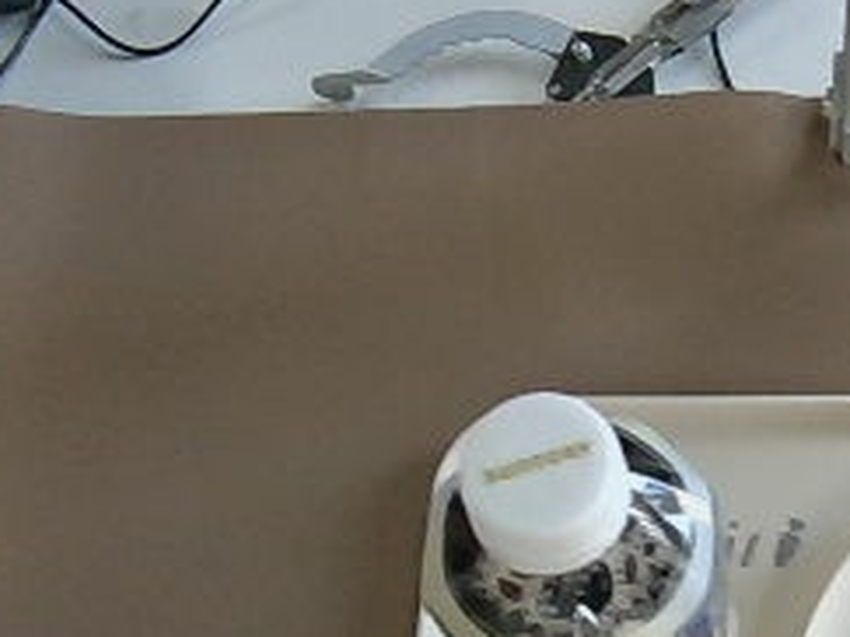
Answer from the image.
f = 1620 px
[request] For my lab report, what is the width of the cap at (540, 456)? Use cm. A rough figure will do.
[reply] 3
